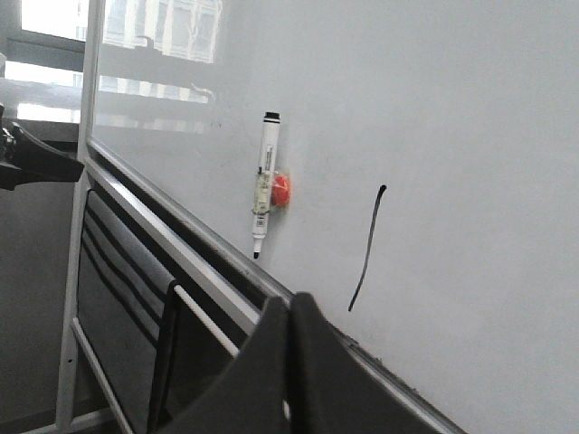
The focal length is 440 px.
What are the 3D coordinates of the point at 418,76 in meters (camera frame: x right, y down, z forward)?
(0.085, -0.089, 0.301)

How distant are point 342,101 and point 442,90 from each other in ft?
0.292

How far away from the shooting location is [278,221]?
424mm

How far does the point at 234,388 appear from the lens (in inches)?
2.84

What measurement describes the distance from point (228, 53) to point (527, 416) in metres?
0.420

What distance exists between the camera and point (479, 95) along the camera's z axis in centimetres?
26.9

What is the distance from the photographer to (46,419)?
3.702ft

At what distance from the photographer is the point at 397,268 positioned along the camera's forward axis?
0.319 meters

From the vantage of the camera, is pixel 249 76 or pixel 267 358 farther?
pixel 249 76

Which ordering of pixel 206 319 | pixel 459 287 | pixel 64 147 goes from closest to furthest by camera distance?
pixel 459 287, pixel 206 319, pixel 64 147

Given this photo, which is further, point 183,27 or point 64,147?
point 64,147

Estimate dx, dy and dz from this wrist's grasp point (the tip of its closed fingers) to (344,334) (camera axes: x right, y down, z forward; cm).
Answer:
(4.1, 7.2, 24.4)

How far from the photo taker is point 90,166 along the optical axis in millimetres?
866

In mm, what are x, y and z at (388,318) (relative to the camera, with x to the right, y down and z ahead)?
(70, 82, 327)

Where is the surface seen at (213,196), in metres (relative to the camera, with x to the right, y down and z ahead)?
(-0.093, -0.013, 0.517)

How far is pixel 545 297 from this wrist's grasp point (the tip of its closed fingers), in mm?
188

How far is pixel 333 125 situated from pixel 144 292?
451mm

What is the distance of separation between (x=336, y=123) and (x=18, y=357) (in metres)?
1.032

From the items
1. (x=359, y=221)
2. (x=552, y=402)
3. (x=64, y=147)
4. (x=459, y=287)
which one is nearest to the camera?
(x=552, y=402)

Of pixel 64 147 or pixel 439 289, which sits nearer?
pixel 439 289

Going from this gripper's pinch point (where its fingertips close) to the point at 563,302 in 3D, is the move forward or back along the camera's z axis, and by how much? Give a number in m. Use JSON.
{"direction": "forward", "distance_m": 0.121}

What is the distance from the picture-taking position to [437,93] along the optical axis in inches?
11.44

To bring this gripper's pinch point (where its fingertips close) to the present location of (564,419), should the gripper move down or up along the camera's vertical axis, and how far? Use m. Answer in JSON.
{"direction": "down", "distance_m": 0.082}

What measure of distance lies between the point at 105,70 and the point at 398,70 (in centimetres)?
64.4

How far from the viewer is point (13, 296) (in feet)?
3.181

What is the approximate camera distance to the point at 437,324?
296mm

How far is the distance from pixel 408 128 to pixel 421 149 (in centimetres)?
1.8
